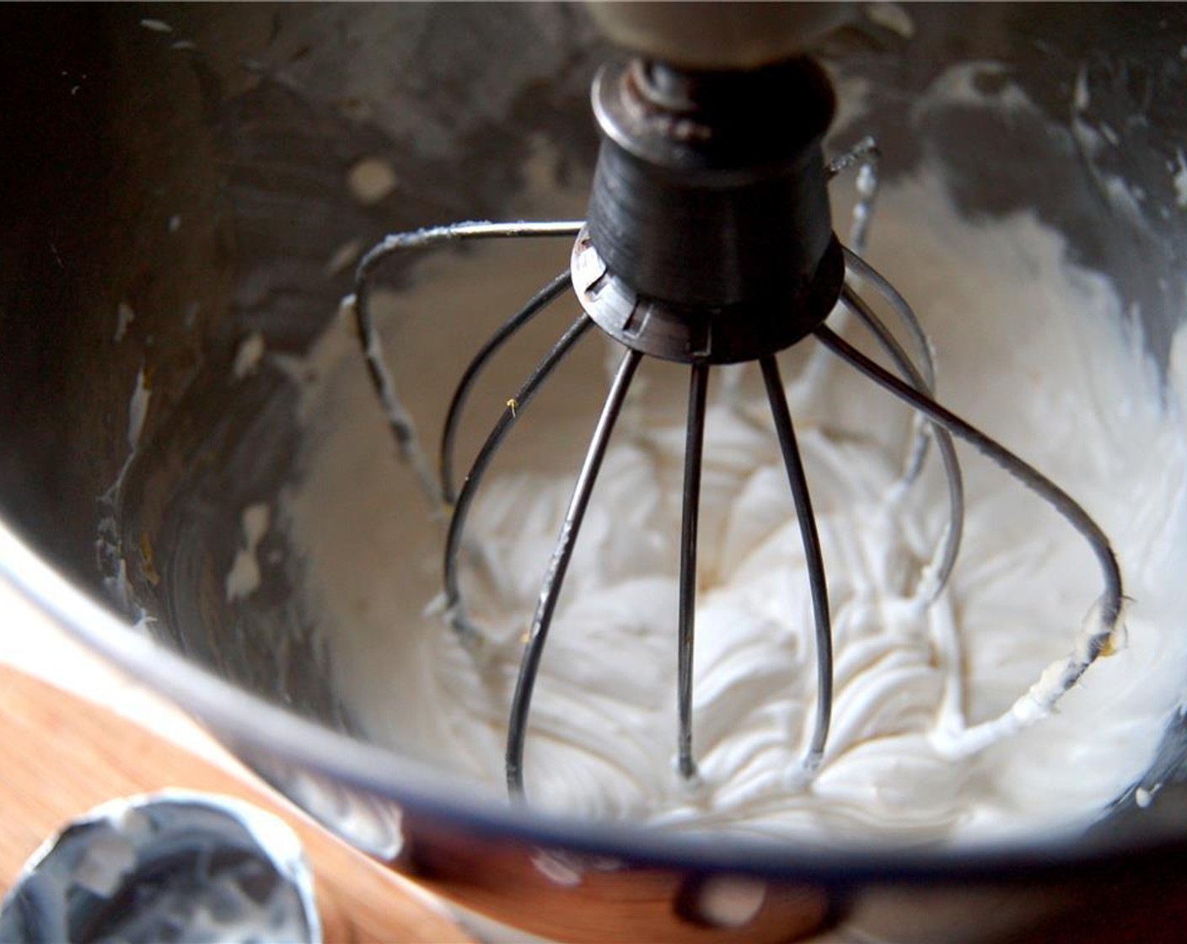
The distance from the camera to the wire whisk attachment at pixel column 709, row 305 is 11.6 inches.
The whisk wire at pixel column 563, row 566 lies at a distance from the wire whisk attachment at pixel column 709, row 305 of about 2.4 inches.
